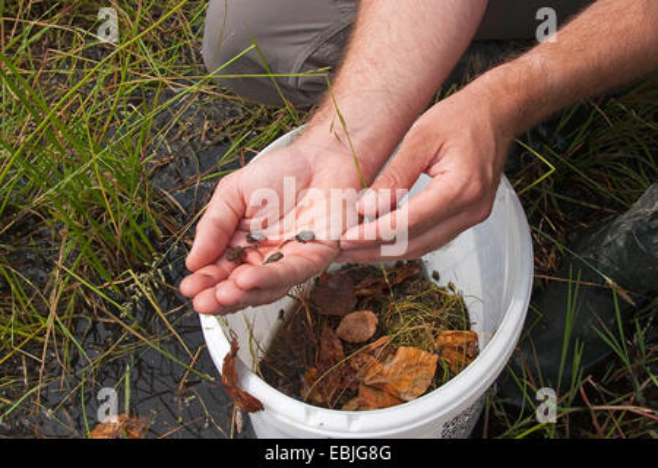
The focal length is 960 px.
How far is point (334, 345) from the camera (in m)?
0.940
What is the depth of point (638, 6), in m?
0.846
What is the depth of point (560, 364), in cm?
92.6
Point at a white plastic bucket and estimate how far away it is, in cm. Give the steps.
Pixel: (432, 413)
Endpoints: (250, 416), (531, 275)
Apparent span = sqrt((531 - 250)^2 + (416 - 275)^2) = 314 px
Physical span ≈ 27.0 cm
Depth = focal length * physical span / apparent span = 960 * 27.0 / 314 = 82.5 cm
